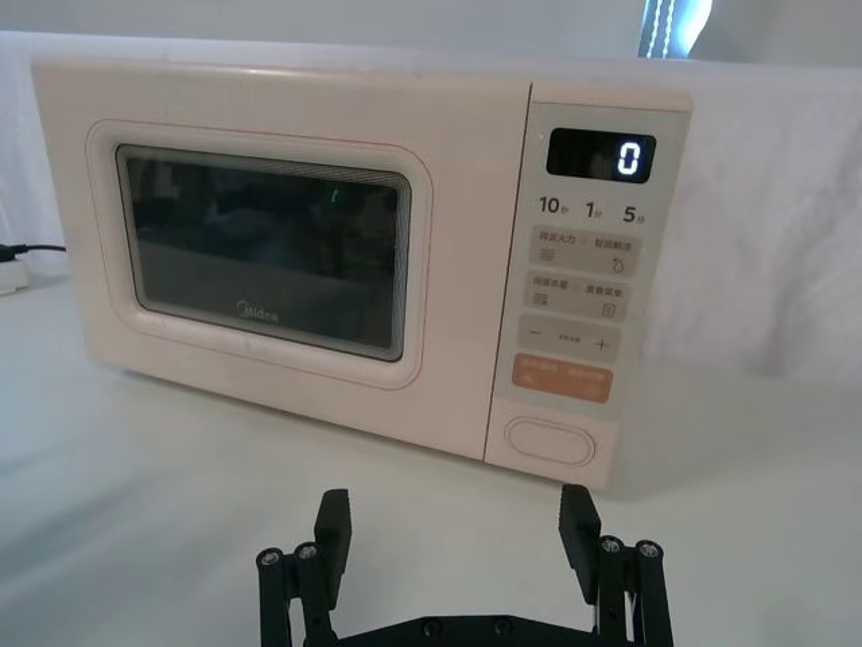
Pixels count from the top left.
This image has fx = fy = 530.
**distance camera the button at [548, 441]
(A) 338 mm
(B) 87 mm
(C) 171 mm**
A

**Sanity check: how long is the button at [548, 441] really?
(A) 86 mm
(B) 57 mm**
B

